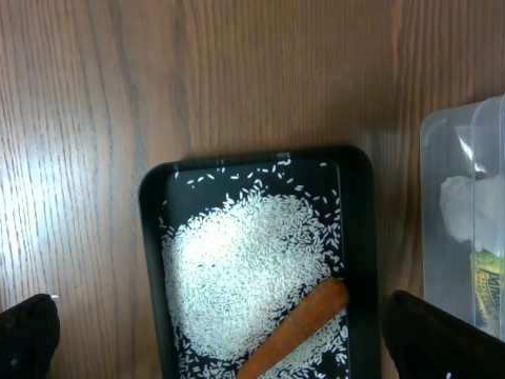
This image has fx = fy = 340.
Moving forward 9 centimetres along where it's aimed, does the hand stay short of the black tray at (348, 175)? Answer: yes
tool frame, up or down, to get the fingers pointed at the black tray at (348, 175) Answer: down
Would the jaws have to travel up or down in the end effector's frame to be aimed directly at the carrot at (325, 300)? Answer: down
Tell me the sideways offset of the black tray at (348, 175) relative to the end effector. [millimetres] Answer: 117 millimetres to the right
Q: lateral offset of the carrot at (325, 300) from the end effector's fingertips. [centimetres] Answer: 9.6 centimetres to the right
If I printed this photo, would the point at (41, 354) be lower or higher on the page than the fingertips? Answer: lower
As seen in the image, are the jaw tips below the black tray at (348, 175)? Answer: yes
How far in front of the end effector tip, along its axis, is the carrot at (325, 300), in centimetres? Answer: around 15.7 centimetres
